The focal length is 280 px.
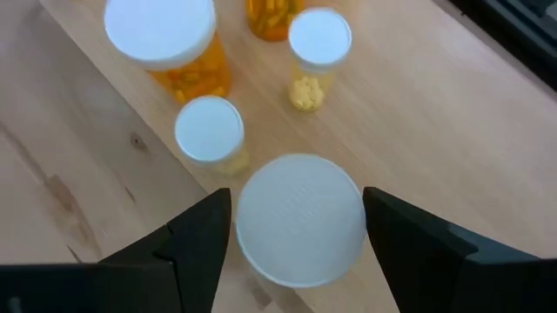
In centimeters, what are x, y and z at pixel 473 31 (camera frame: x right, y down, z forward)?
(16.7, -10.4, 23.8)

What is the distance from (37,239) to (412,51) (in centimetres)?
29.2

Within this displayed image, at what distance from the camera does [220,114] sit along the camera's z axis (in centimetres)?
10.9

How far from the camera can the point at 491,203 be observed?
16.2 centimetres

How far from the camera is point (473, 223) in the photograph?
0.524 ft

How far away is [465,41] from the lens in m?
0.185

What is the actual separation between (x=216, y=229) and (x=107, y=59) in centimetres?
16.0

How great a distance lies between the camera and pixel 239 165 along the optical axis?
15.6 centimetres

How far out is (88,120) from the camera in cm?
22.2

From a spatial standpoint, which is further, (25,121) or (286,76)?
(25,121)

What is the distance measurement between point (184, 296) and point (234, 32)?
0.551ft

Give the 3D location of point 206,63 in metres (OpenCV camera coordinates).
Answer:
(-0.035, -0.045, 0.139)

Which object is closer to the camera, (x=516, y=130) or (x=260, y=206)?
(x=260, y=206)

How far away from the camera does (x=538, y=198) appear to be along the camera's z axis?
6.41 inches

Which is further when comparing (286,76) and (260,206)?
(286,76)

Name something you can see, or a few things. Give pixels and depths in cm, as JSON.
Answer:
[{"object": "shelf", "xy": [418, 103], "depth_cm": 17.6}, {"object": "white-capped orange bottle", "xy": [299, 220], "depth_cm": 9.1}]

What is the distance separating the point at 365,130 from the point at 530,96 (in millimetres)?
108

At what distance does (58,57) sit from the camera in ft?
0.766
